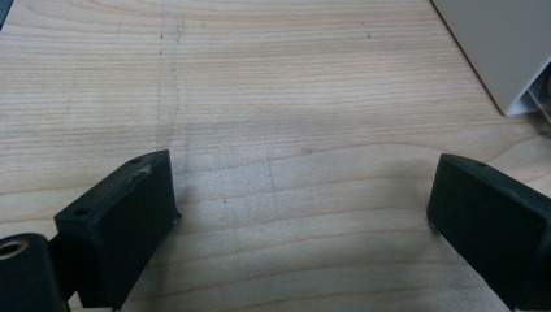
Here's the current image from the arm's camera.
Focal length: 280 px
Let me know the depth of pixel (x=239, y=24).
Along the camera's viewing axis, pixel (x=239, y=24) is 14 centimeters out.
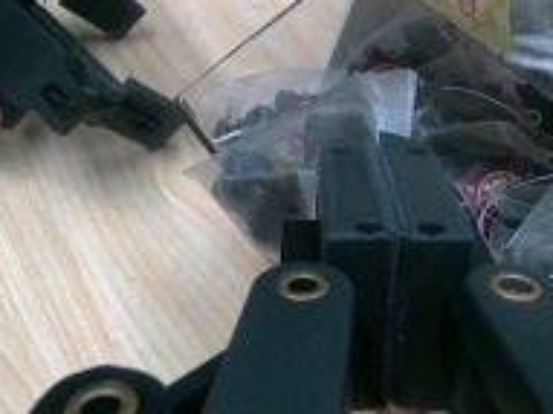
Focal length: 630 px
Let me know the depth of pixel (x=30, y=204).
Along the camera's viewing axis, pixel (x=30, y=204) is 27 centimeters out.
